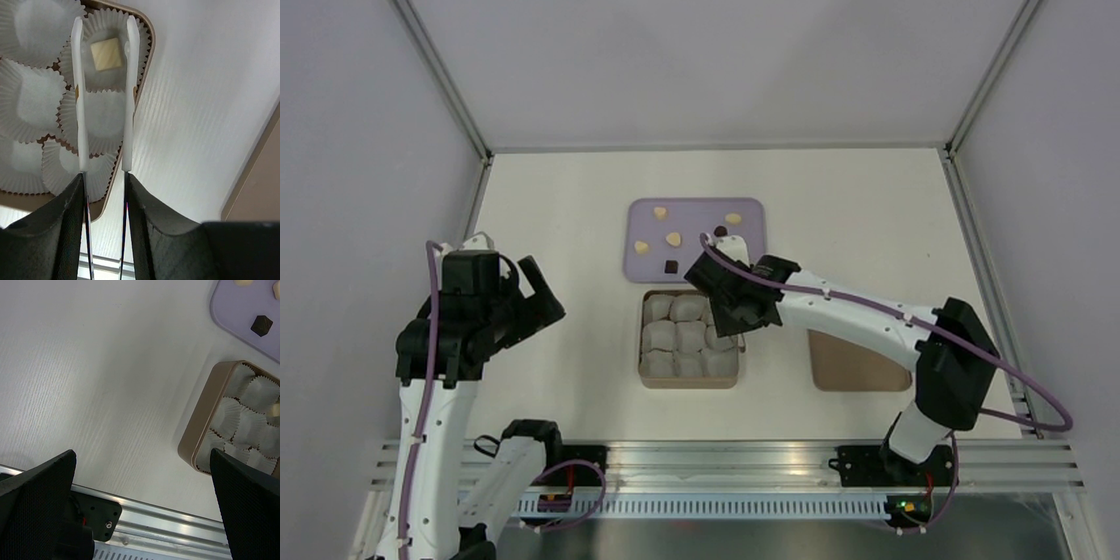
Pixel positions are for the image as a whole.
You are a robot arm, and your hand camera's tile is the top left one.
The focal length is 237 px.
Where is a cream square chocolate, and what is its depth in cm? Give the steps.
Position in the image: (105, 54)
Edges: (103, 40), (109, 68)
Size in the image = sqrt((109 - 103)^2 + (68 - 40)^2) = 29 px
Actual size: about 2.4 cm
Distance from the camera = focal length * actual size / size in the image = 237 * 2.4 / 29 = 19.6 cm
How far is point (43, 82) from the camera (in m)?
0.228
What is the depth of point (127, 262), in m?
0.314
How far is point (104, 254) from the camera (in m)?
0.310
